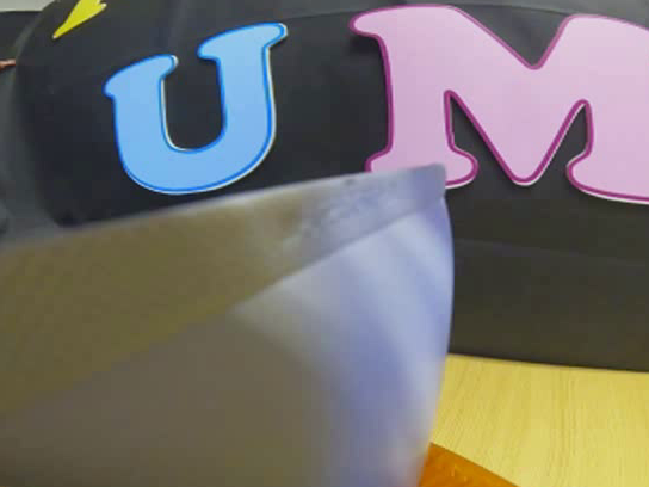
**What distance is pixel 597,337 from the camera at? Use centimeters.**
35.6

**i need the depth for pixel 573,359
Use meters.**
0.385

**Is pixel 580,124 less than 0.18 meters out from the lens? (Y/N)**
N

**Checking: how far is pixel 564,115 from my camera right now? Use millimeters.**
288

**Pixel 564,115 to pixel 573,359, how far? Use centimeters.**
36.5

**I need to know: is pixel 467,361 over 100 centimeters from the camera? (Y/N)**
N

